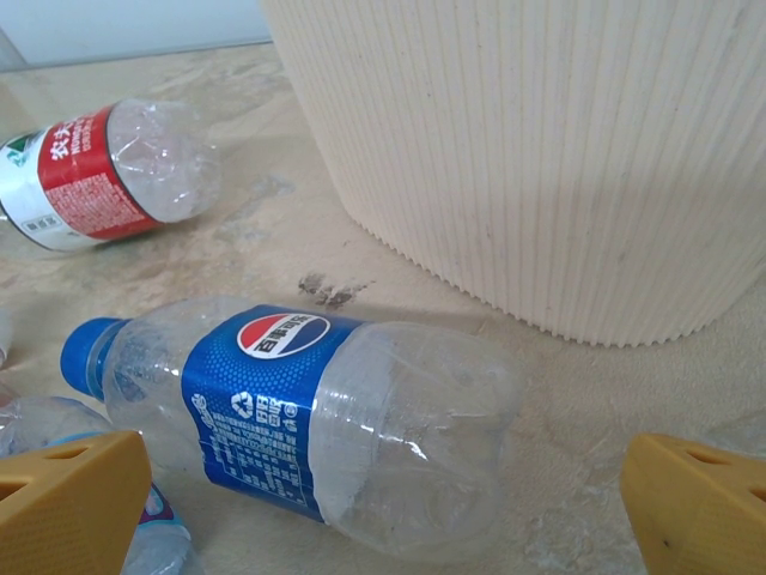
In a per-half count of items, which half's total, left or right, does the pale pink slotted plastic bin at pixel [539, 156] add to? -> Right
Reading the photo right to left like a line of Arabic text, do you come to the red label at pixel [108, 174] after or before the photo's centre? -> After
